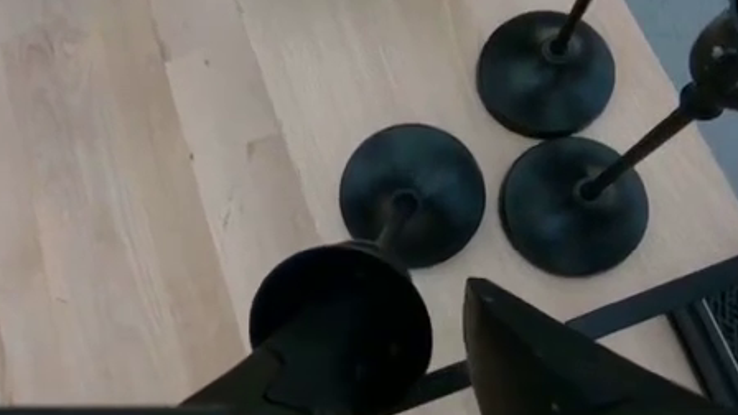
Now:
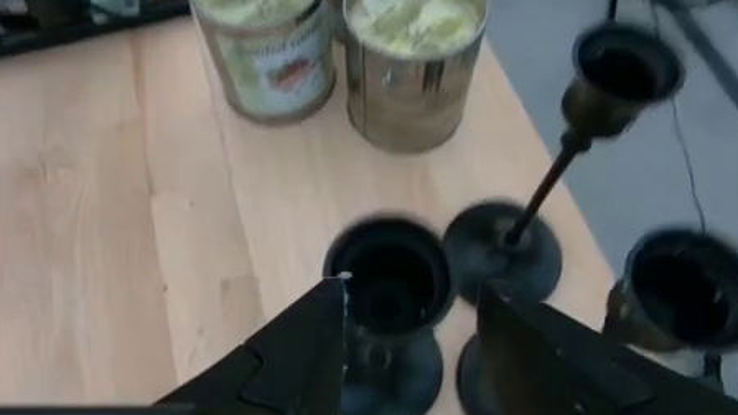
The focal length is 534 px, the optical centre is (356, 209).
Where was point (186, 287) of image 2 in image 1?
[213, 152]
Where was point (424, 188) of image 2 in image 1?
[455, 9]
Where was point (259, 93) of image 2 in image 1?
out of view
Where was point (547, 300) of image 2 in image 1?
[598, 117]
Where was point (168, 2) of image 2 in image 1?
out of view
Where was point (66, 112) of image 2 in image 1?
out of view
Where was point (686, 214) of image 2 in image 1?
out of view
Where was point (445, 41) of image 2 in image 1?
out of view
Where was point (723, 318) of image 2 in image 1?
out of view
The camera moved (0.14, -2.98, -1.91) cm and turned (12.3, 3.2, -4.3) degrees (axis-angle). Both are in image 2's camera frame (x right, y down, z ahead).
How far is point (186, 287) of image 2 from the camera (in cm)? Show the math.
In image 1: (213, 152)
Lens distortion: small
Without the rotation = (213, 152) rotated by (-12.3, -3.2, 4.3) degrees = (181, 255)
Parallax in y = 255 - 287 = -32 px
Pixels from centre = 255 - 209 = 46 px
Depth = (focal length · move down - pixels from centre · move ahead) / parallax = (534 · (-2.98) - 46 · (-1.91)) / (-32) = (-1591.32 - (-87.86)) / (-32) = -1503.46 / (-32) = 47.0 cm
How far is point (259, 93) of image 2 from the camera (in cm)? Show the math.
In image 1: out of view, so can't triangulate
Depth by eye ≈ 32.1 cm
